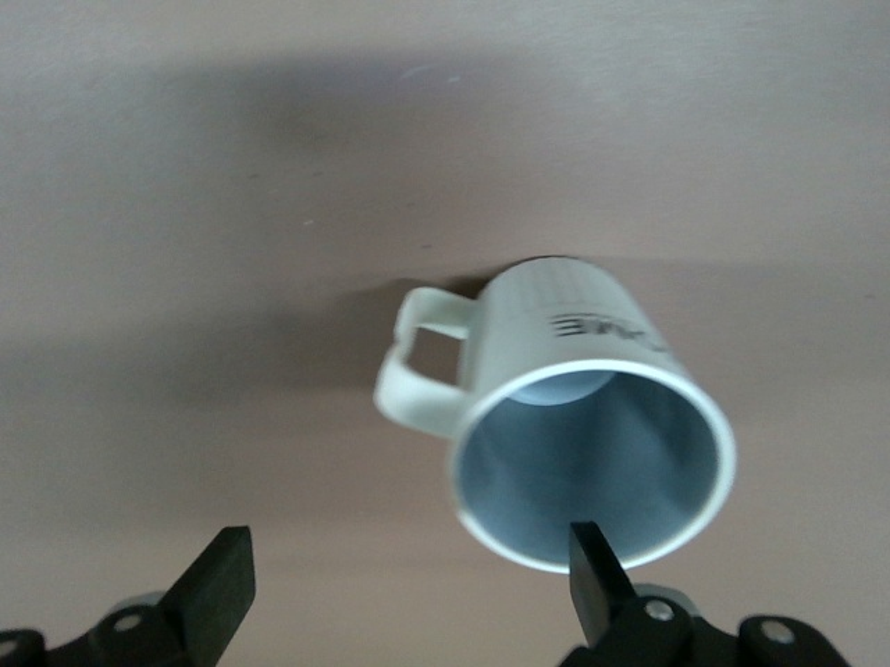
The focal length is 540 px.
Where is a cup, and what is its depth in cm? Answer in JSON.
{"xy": [573, 417], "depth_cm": 24.8}
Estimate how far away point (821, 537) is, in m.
0.299
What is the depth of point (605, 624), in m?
0.113
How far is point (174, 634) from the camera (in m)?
0.105
